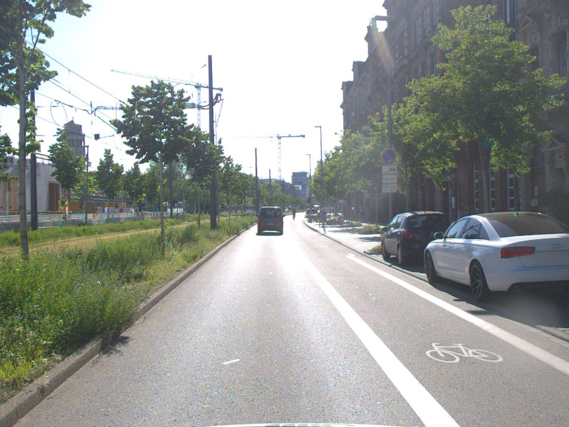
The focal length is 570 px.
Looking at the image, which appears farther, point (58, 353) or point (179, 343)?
point (179, 343)

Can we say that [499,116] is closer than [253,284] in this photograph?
No

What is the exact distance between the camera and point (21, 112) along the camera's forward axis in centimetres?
744

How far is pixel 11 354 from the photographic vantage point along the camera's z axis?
209 inches

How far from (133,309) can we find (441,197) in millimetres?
36630

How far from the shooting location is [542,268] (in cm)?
902

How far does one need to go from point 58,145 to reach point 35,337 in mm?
33302

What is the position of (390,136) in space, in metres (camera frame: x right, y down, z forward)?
(4.92, -3.43, 26.79)

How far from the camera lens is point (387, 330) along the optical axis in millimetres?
7494

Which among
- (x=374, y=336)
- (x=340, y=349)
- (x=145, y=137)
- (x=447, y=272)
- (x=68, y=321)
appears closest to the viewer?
(x=68, y=321)

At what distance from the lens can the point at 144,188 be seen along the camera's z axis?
57189 mm

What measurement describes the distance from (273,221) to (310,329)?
31.2m

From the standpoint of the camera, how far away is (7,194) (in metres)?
62.7

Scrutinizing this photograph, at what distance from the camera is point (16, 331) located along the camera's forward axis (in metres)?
5.72

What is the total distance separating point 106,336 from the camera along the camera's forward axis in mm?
6472

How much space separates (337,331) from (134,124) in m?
11.9

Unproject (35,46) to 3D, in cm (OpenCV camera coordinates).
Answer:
(-325, -208, 748)

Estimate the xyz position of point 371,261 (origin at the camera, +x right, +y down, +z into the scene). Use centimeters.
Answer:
(277, 144, 1823)

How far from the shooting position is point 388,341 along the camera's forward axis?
22.4 ft

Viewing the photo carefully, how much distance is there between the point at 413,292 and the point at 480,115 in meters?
8.83

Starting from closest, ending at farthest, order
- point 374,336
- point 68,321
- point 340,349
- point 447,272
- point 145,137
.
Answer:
point 68,321 < point 340,349 < point 374,336 < point 447,272 < point 145,137

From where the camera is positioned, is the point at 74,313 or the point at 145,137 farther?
the point at 145,137

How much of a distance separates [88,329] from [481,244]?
22.0 feet
